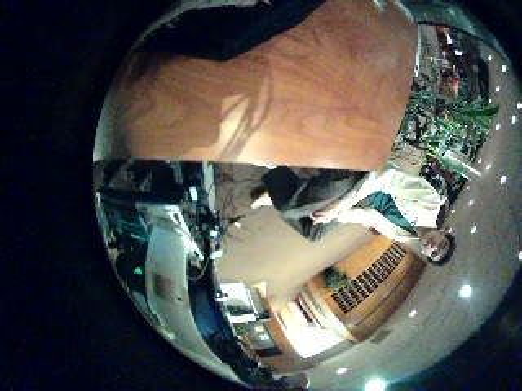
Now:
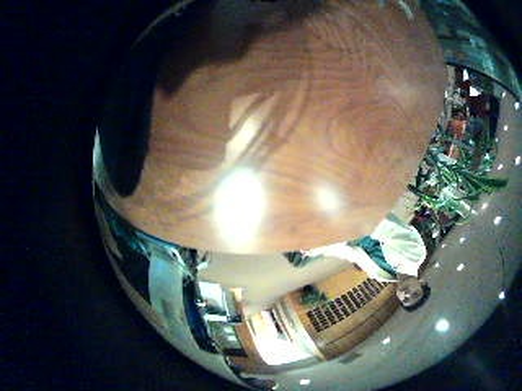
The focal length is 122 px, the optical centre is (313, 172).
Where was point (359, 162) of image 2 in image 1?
[348, 61]
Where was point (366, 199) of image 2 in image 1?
[366, 107]
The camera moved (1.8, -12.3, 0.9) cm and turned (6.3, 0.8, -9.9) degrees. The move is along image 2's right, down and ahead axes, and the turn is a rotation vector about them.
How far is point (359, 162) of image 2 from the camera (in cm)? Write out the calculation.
Match in image 1: (348, 61)
Lens distortion: too large to triangulate
Depth ≈ 14.3 cm
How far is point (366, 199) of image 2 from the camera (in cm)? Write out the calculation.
Match in image 1: (366, 107)
Lens distortion: too large to triangulate
Depth ≈ 19.5 cm
